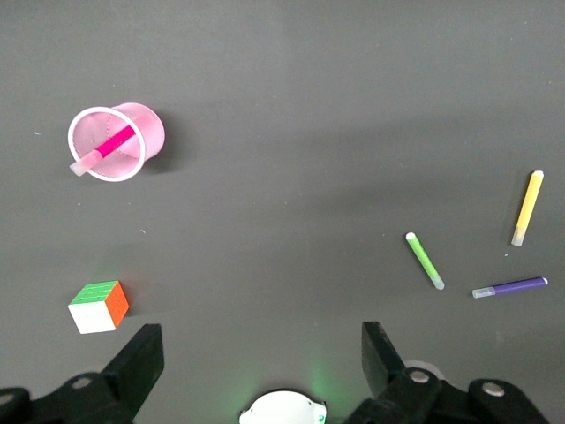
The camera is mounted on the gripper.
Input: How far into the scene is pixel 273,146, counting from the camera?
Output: Approximately 51.4 cm.
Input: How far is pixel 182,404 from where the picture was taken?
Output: Around 73.1 cm.
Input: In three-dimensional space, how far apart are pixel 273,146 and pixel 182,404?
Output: Just about 59.0 cm.
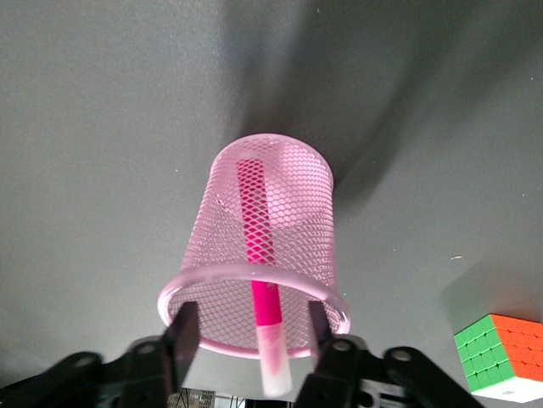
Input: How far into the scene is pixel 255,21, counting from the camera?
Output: Approximately 14.6 cm.
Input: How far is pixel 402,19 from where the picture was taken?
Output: Around 14.1 cm.
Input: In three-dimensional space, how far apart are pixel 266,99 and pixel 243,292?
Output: Just about 11.0 cm.
